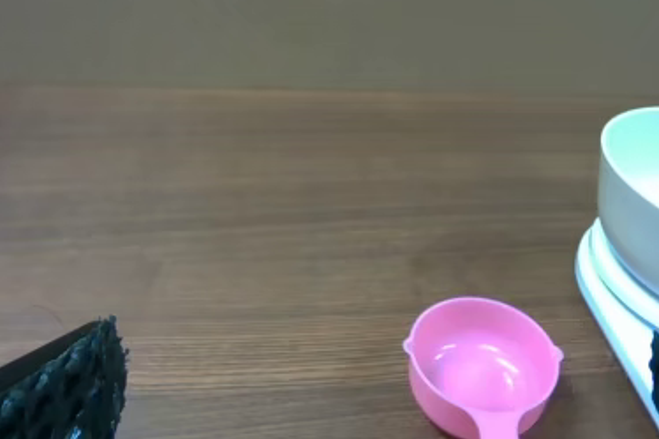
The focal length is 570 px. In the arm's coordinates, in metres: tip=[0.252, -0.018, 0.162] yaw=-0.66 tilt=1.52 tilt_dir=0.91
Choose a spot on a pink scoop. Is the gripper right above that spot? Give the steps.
Pink scoop: at (485, 357)
Spot straight below the gripper: below the image
Offset right in the image ≈ 0.057 m
Offset up in the image ≈ 0.152 m
Image right, in the arm's axes = (cos(yaw), sin(yaw)) = (cos(-0.66), sin(-0.66)) = (0.790, -0.613)
Image up, in the arm's axes = (-sin(yaw), cos(yaw)) = (0.613, 0.790)
Move = offset right · image right + offset up · image up = 0.057 · (0.790, -0.613) + 0.152 · (0.613, 0.790) = (0.138, 0.085) m
New position = tip + move = (0.252, -0.018) + (0.138, 0.085) = (0.390, 0.067) m
Length of the move = √(0.138² + 0.085²) = 0.162 m
Lined up (within 0.02 m)? 0.162 ≥ 0.02, so no
